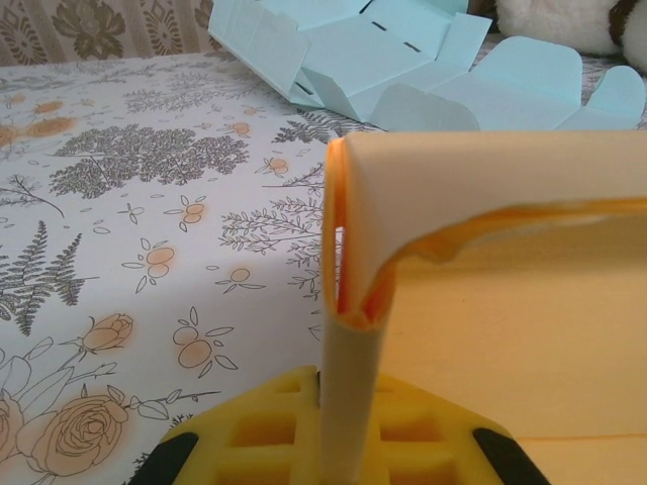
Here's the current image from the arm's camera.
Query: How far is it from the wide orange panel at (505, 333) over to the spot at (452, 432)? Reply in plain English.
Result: Close to 4.9 centimeters.
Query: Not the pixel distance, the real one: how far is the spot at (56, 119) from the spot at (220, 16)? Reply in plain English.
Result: My estimate is 14.8 centimeters.
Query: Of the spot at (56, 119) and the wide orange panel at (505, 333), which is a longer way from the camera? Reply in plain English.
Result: The spot at (56, 119) is further away.
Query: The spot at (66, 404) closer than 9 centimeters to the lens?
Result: no
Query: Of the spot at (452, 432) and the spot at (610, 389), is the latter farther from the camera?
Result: yes
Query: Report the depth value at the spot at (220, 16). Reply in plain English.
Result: 29.0 centimeters.
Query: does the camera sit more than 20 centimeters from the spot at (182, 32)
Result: yes
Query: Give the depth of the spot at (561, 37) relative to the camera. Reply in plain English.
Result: Estimated at 37.4 centimeters.
